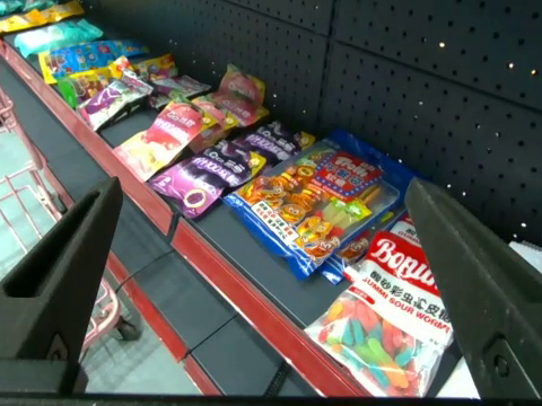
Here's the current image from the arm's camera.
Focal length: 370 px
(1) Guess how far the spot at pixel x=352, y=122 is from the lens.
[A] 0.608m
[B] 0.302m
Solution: [A] 0.608m
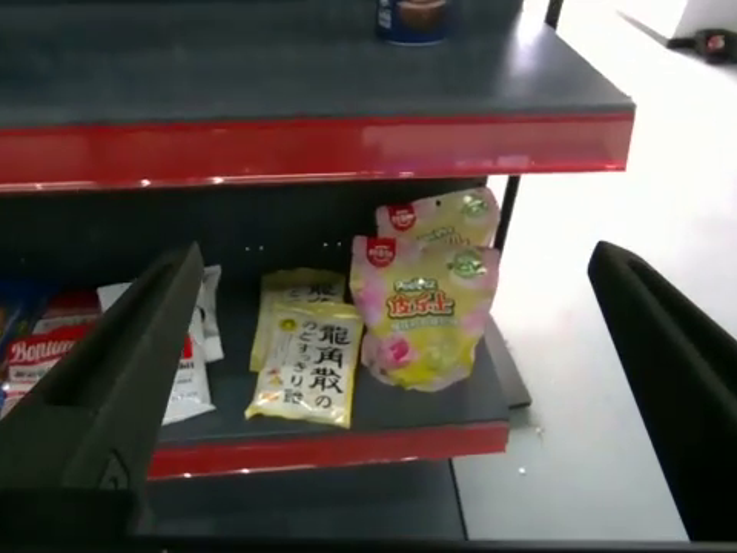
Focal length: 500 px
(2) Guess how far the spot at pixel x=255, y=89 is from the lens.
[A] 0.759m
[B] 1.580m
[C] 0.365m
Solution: [C] 0.365m
